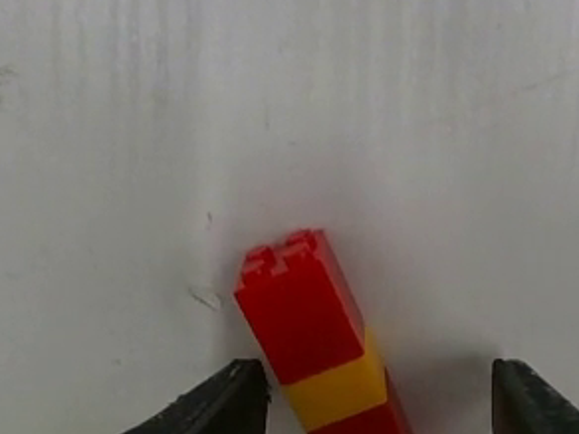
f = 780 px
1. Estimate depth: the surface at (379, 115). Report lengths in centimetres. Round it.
14 centimetres
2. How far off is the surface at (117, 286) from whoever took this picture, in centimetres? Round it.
15 centimetres
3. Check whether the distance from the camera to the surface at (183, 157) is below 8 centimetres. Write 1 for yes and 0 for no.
0
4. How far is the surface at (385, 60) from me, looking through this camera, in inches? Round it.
5 inches
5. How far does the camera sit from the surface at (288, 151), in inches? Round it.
5 inches
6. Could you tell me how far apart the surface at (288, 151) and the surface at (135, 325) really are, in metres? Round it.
0.04 metres
